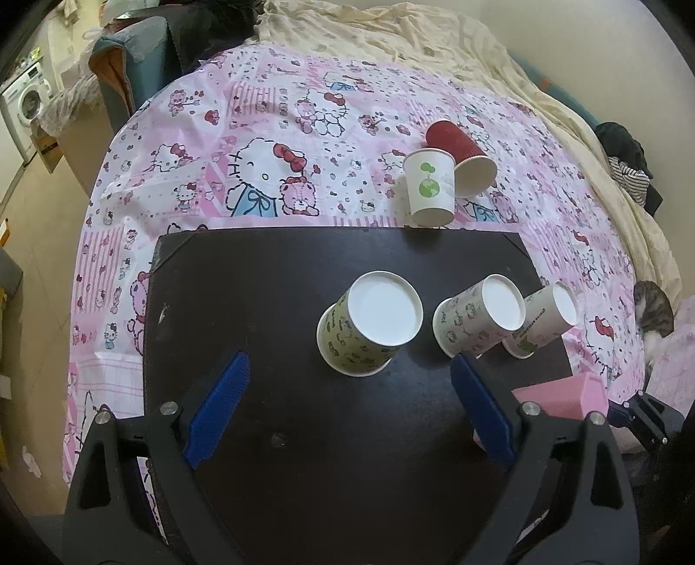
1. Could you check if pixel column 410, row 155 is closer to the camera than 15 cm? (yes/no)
No
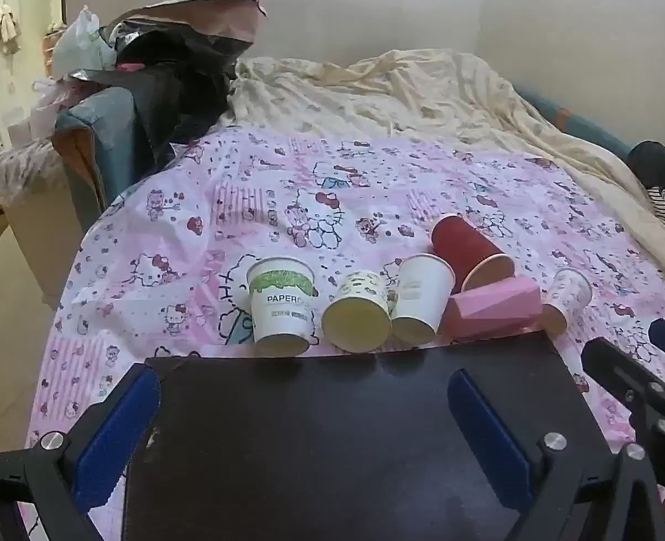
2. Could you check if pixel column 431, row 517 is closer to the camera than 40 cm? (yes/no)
Yes
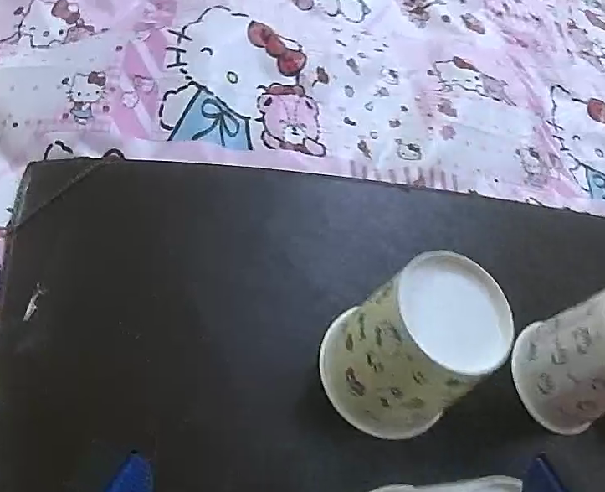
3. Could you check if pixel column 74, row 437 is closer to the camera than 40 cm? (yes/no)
Yes
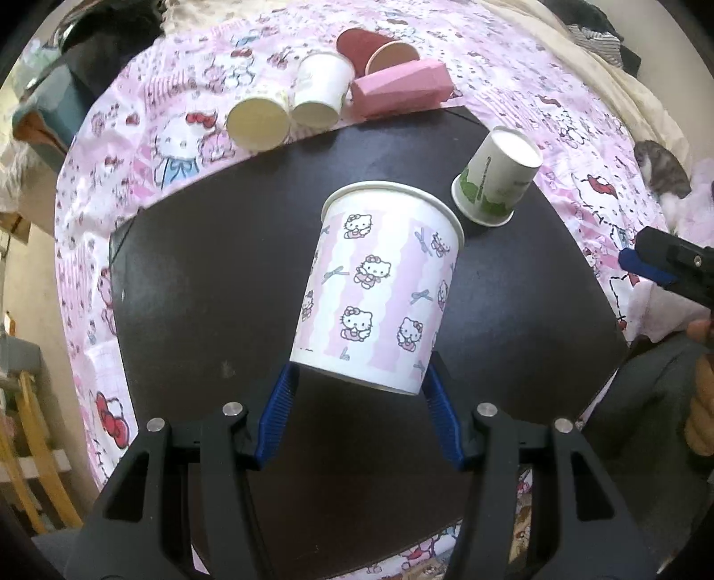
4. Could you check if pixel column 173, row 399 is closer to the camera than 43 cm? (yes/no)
Yes
